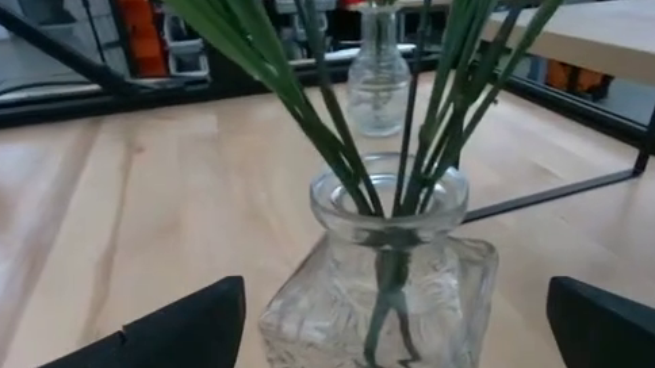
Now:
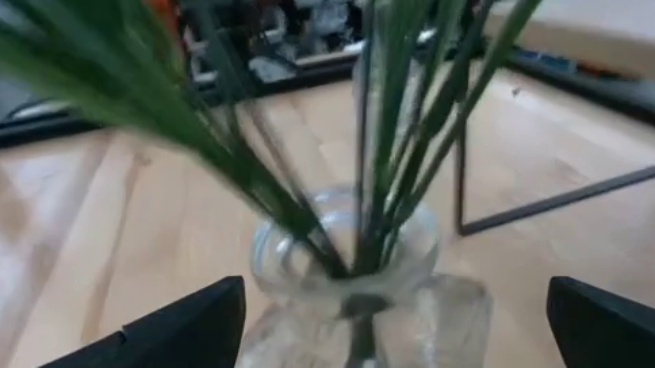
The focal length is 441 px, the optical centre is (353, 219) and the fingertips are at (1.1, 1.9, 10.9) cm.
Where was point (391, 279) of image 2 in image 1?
[427, 219]
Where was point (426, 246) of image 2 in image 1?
[459, 199]
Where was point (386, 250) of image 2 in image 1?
[421, 203]
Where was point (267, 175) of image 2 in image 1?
[323, 128]
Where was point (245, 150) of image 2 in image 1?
[308, 104]
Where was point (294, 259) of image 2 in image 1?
[345, 201]
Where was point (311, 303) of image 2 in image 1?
[357, 232]
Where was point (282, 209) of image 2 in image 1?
[335, 161]
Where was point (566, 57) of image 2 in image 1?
[540, 71]
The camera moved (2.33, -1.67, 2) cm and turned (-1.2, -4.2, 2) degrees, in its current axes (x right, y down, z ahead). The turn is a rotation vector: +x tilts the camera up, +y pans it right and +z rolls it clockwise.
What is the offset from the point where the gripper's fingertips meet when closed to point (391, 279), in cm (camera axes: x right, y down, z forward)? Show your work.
Match in image 1: (427, 219)
Lens distortion: small
Corrected for the turn = (427, 219) rotated by (1.2, 4.2, -2) degrees = (461, 206)
Shift in y = 206 − 279 = -73 px
Pixels from centre = 206 − 219 = -13 px
Depth = (focal length × move down − pixels from centre × move ahead) / shift = (441 × (-1.67) − (-13) × 2) / (-73) = (-736.47 − (-26)) / (-73) = -710.47 / (-73) = 9.7 cm
Right of the camera = (x − centre x) × depth / focal length = (391 − 353) × 9.7 / 441 = 0.8 cm
Down from the camera = (y − centre y) × depth / focal length = (279 − 219) × 9.7 / 441 = 1.3 cm
From the fingertips = (right, down, depth) − fingertips = (0.8, 1.3, 9.7) − (1.1, 1.9, 10.9) = (-0.3, -0.6, -1.2) cm
Is that point where the fingertips would close? yes
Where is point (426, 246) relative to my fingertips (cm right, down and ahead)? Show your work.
Match in image 1: (459, 199)
Lens distortion: small
Corrected for the turn = (459, 199) rotated by (1.2, 4.2, -2) degrees = (493, 185)
Shift in x = 493 − 426 = 67 px
Pixels from centre = 493 − 353 = 140 px
Depth = (focal length × move right − pixels from centre × move ahead) / shift = (441 × 2.33 − 140 × 2) / 67 = (1027.53 − 280) / 67 = 747.53 / 67 = 11.2 cm
Right of the camera = (x − centre x) × depth / focal length = (426 − 353) × 11.2 / 441 = 1.9 cm
Down from the camera = (y − centre y) × depth / focal length = (246 − 219) × 11.2 / 441 = 0.7 cm
From the fingertips = (right, down, depth) − fingertips = (1.9, 0.7, 11.2) − (1.1, 1.9, 10.9) = (0.8, -1.2, 0.3) cm
Is that point where the fingertips would close? maybe
